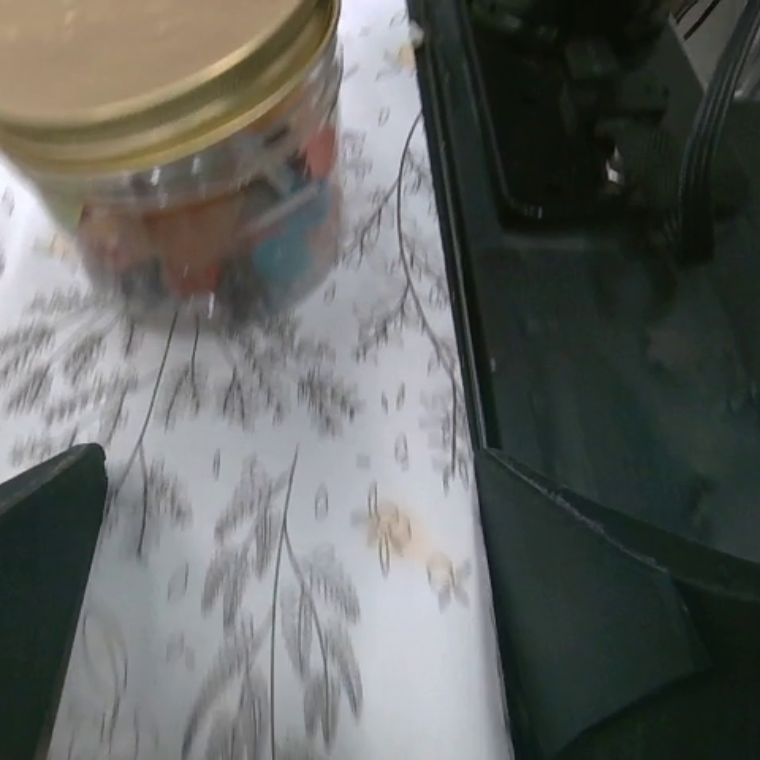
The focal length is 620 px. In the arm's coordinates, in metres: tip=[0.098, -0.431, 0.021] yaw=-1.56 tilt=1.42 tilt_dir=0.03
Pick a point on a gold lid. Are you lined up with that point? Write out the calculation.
Gold lid: pixel (81, 86)
Where the gripper would land if lowered straight down: (288, 463)
Error right in the picture ≈ -0.034 m
Error up in the picture ≈ 0.046 m
Picture right, in the arm's axes = (cos(yaw), sin(yaw)) = (cos(-1.56), sin(-1.56)) = (0.011, -1.000)
Picture up, in the arm's axes = (-sin(yaw), cos(yaw)) = (1.000, 0.011)
Move = error right × picture right + error up × picture up = -0.034 × (0.011, -1.000) + 0.046 × (1.000, 0.011) = (0.046, 0.035) m
Target = tip + move = (0.098, -0.431) + (0.046, 0.035) = (0.144, -0.396) m
Distance to move = √(0.046² + 0.035²) = 0.058 m
Lined up (within 0.02 m)? 0.058 ≥ 0.02, so no
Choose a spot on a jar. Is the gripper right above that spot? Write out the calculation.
Jar: pixel (170, 127)
Where the gripper would land if lowered straight down: (288, 463)
Error right in the picture ≈ -0.017 m
Error up in the picture ≈ 0.038 m
Picture right, in the arm's axes = (cos(yaw), sin(yaw)) = (cos(-1.56), sin(-1.56)) = (0.011, -1.000)
Picture up, in the arm's axes = (-sin(yaw), cos(yaw)) = (1.000, 0.011)
Move = error right × picture right + error up × picture up = -0.017 × (0.011, -1.000) + 0.038 × (1.000, 0.011) = (0.038, 0.017) m
Target = tip + move = (0.098, -0.431) + (0.038, 0.017) = (0.136, -0.414) m
Distance to move = √(0.038² + 0.017²) = 0.042 m
Lined up (within 0.02 m)? 0.042 ≥ 0.02, so no
